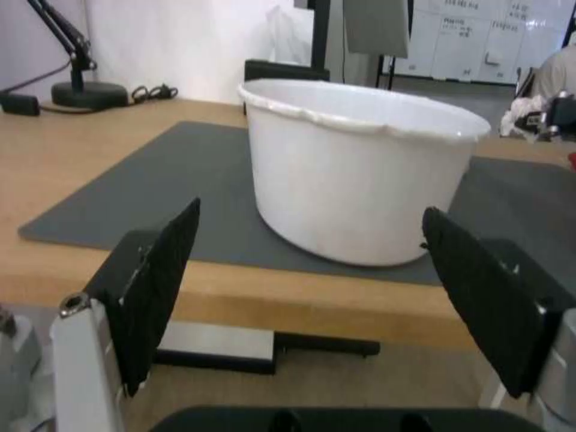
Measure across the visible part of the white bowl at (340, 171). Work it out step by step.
True span ≈ 17.1 cm
Opposite edges: (251, 155), (454, 193)
Span in the image = √((454 - 251)² + (193 - 155)²) = 207 px
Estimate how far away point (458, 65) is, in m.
2.677
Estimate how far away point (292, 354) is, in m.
1.221
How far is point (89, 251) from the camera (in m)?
0.232
